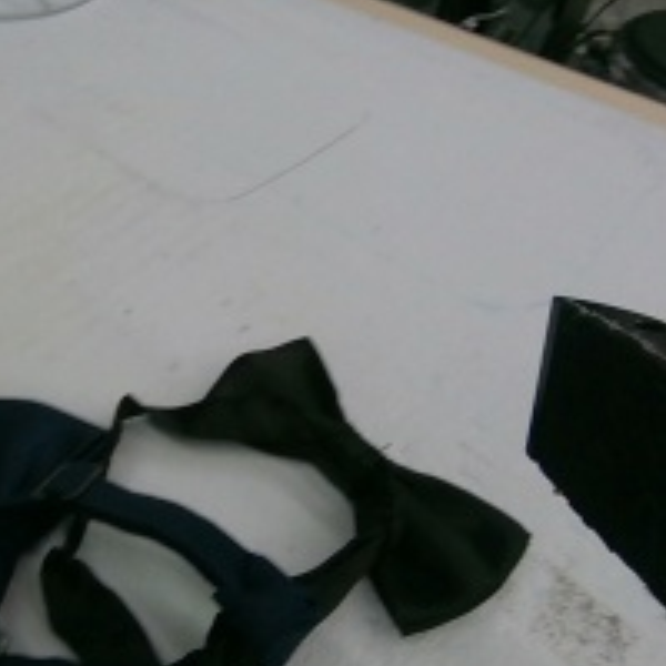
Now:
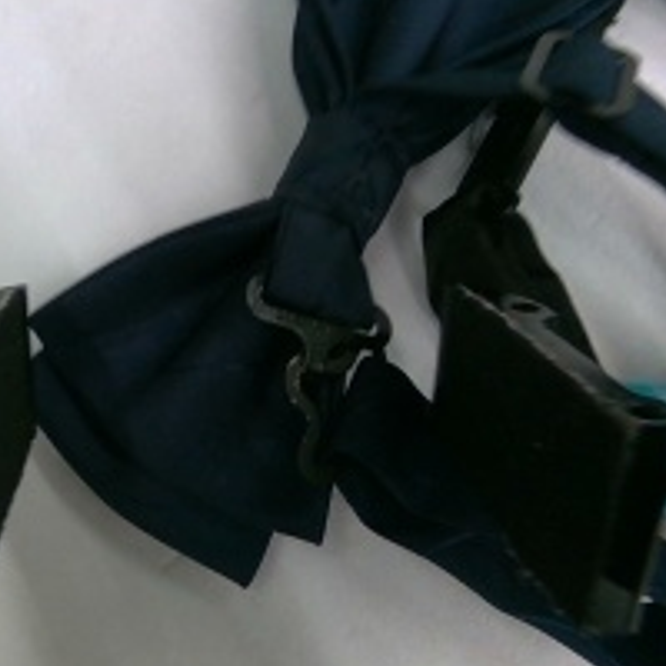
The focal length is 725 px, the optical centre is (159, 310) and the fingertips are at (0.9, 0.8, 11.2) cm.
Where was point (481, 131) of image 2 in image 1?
[70, 521]
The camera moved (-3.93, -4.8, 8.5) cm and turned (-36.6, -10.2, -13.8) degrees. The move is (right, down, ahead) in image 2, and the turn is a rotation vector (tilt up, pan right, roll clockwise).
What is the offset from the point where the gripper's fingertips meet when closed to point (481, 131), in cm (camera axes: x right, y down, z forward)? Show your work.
In image 1: (70, 521)
Lens distortion: small
With the camera's turn undone = (70, 521) rotated by (36.6, 10.2, 13.8) degrees = (212, 32)
Shift in x = 212 - 481 = -269 px
Pixels from centre = 212 - 159 = 53 px
Depth = (focal length * move right - pixels from centre * move ahead) / shift = (725 * (-3.93) - 53 * 8.5) / (-269) = (-2849.25 - 450.5) / (-269) = -3299.75 / (-269) = 12.3 cm
Right of the camera = (x - centre x) * depth / focal length = (481 - 159) * 12.3 / 725 = 5.5 cm
Down from the camera = (y - centre y) * depth / focal length = (131 - 310) * 12.3 / 725 = -3.0 cm
Offset = (right, down, depth) - fingertips = (5.5, -3.0, 12.3) - (0.9, 0.8, 11.2) = (4.6, -3.8, 1.1) cm
Between the fingers? no
